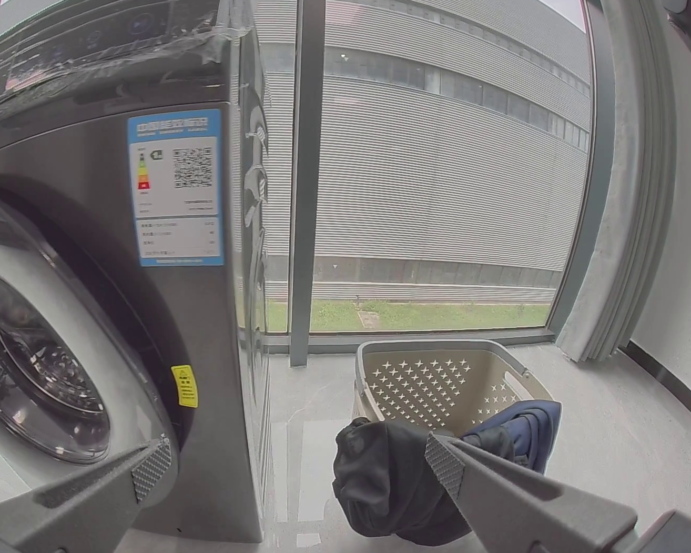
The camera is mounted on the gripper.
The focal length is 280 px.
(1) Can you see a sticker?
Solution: yes
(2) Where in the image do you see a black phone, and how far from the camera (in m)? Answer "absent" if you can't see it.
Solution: absent
